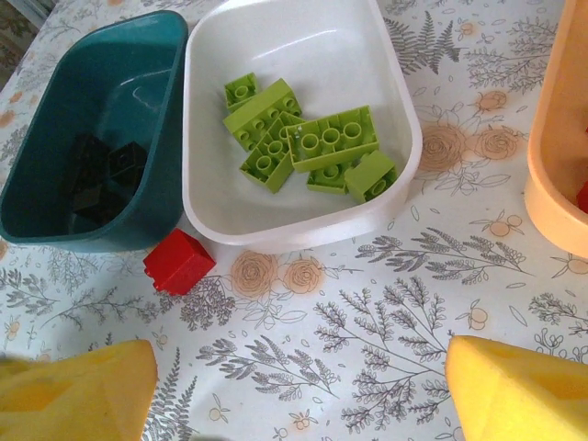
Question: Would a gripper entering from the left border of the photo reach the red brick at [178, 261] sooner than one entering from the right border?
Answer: Yes.

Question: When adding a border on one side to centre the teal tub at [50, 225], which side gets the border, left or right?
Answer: Left.

